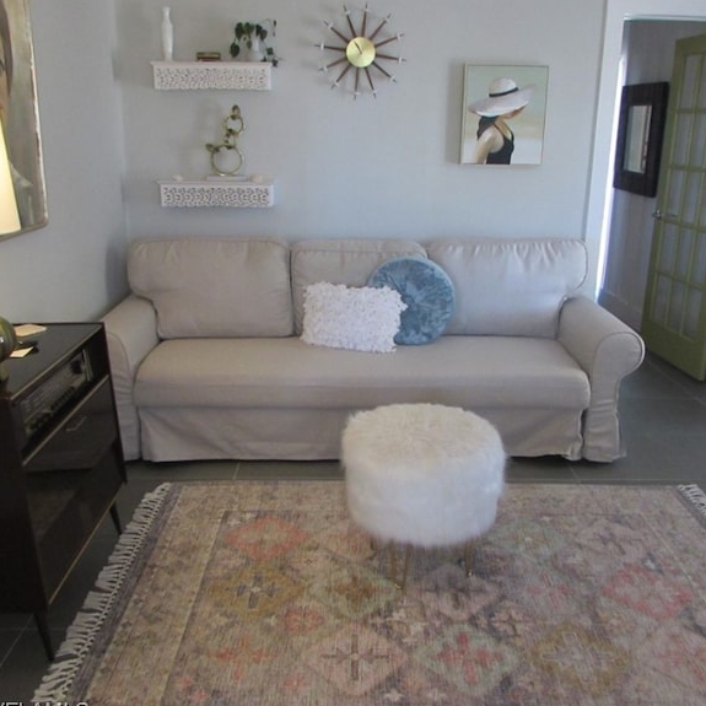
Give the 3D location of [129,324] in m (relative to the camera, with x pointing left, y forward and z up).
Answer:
(1.01, 3.16, 0.13)

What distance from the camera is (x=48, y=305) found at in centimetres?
289

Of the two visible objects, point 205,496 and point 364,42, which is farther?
point 364,42

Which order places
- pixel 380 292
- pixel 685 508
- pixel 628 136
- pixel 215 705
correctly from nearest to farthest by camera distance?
pixel 215 705, pixel 685 508, pixel 380 292, pixel 628 136

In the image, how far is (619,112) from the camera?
5.53m

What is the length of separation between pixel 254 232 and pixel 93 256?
35.1 inches

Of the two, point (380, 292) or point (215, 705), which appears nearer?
point (215, 705)

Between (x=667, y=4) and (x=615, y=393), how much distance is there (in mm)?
2081

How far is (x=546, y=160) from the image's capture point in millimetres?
3818

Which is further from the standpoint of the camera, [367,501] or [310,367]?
[310,367]

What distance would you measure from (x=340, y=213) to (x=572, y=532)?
2104 millimetres

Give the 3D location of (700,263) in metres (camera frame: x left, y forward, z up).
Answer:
(-2.07, 4.17, 0.54)

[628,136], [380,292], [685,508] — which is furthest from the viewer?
[628,136]

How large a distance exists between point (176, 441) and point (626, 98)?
4.36 meters

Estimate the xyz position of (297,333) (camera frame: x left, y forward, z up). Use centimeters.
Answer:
(28, 355, 10)

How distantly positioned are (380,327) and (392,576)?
126 cm

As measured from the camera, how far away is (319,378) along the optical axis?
3038 mm

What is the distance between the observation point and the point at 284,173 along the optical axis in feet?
12.5

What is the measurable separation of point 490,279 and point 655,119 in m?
2.29

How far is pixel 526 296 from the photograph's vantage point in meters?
3.51

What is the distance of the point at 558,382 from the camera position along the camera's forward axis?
302cm

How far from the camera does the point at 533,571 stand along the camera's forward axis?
242 cm

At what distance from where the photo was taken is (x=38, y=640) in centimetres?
212
